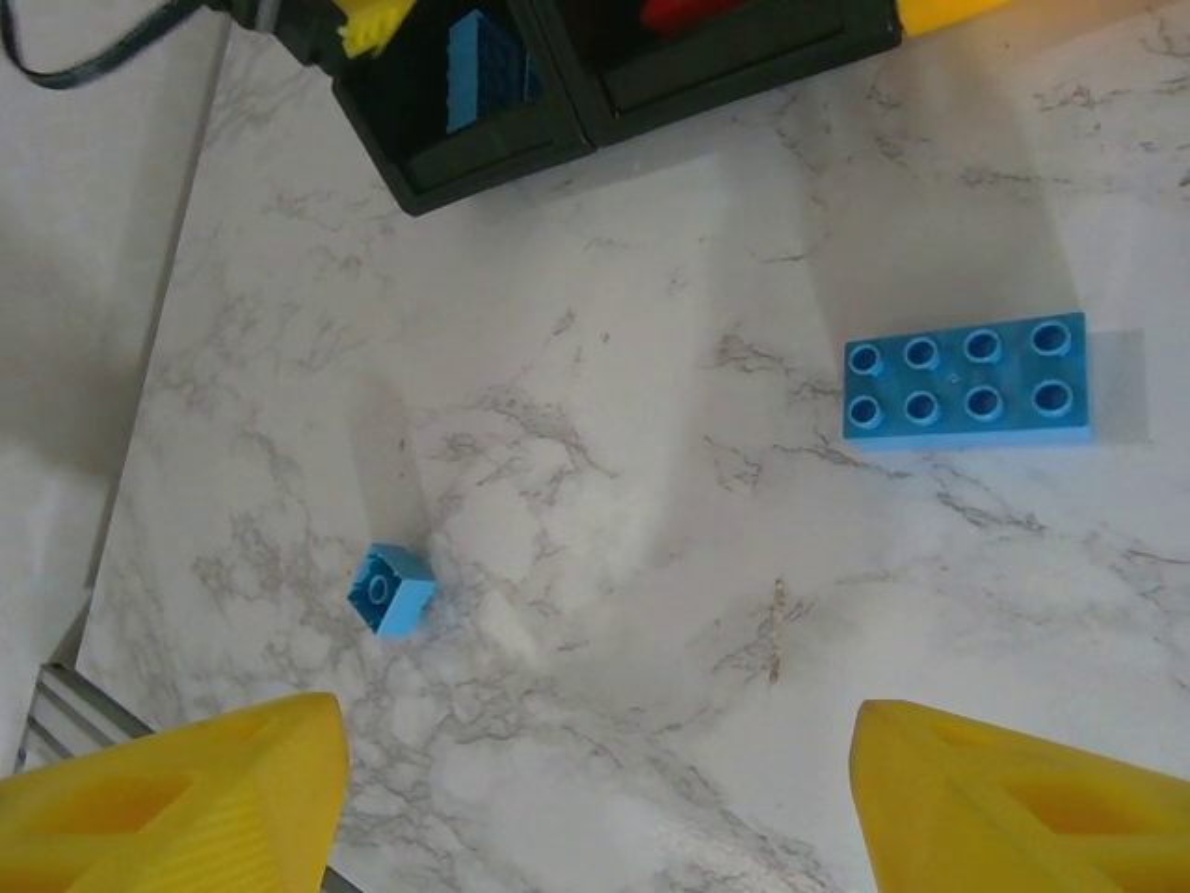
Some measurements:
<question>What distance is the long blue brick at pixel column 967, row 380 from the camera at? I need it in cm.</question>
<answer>Estimated at 20.4 centimetres.</answer>
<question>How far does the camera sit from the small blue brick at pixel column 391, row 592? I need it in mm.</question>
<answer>Roughly 332 millimetres.</answer>
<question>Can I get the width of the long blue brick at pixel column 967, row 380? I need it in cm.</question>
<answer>It measures about 3.3 centimetres.</answer>
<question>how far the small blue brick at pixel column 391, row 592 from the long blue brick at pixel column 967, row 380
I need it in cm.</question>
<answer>Best guess: 24.9 centimetres.</answer>
